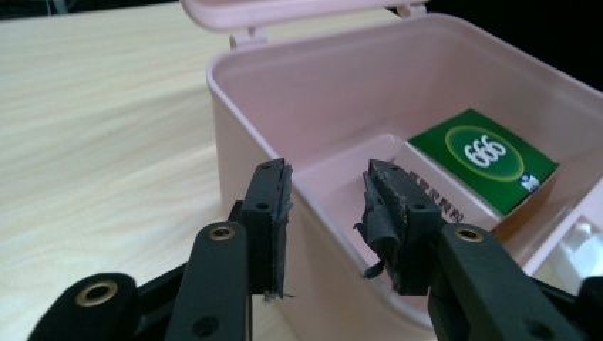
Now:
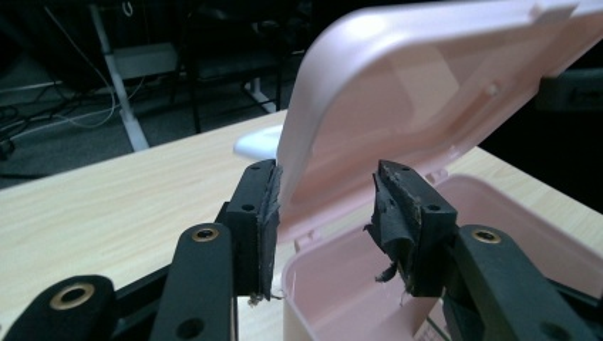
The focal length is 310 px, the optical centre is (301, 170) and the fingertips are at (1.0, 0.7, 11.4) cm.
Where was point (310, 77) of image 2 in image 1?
out of view
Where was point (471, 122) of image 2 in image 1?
out of view
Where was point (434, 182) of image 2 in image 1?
[409, 16]
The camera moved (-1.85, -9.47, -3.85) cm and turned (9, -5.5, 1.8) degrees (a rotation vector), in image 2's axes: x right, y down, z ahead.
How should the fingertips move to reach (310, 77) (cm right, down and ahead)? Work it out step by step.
Match in image 1: out of view, so can't triangulate
Depth by eye ≈ 11.0 cm
Right of the camera = (x − centre x) × depth / focal length = (310 − 301) × 11.0 / 310 = 0.3 cm
Down from the camera = (y − centre y) × depth / focal length = (77 − 170) × 11.0 / 310 = -3.3 cm
From the fingertips = (right, down, depth) − fingertips = (0.3, -3.3, 11.0) − (1.0, 0.7, 11.4) = (-0.7, -4.0, -0.4) cm
Between the fingers? no
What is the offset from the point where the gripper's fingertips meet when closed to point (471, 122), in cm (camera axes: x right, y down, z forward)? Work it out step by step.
Match in image 1: out of view, so can't triangulate
Depth by eye ≈ 25.1 cm
Right of the camera = (x − centre x) × depth / focal length = (471 − 301) × 25.1 / 310 = 13.8 cm
Down from the camera = (y − centre y) × depth / focal length = (122 − 170) × 25.1 / 310 = -3.9 cm
From the fingertips = (right, down, depth) − fingertips = (13.8, -3.9, 25.1) − (1.0, 0.7, 11.4) = (12.8, -4.6, 13.7) cm
Between the fingers? no
